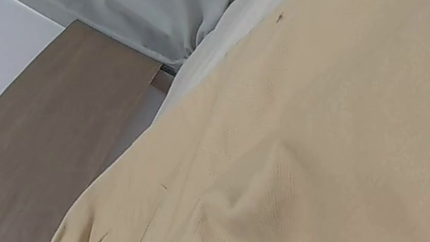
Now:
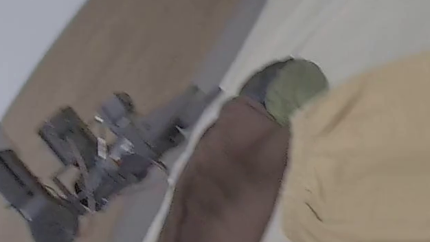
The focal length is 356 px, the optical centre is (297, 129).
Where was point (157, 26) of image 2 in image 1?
[24, 183]
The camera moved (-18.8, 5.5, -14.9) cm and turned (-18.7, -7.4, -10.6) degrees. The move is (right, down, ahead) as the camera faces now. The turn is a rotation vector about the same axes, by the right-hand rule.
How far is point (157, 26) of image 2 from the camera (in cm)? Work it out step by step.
Match in image 1: (24, 183)
Lens distortion: too large to triangulate
Depth by eye: about 104.2 cm
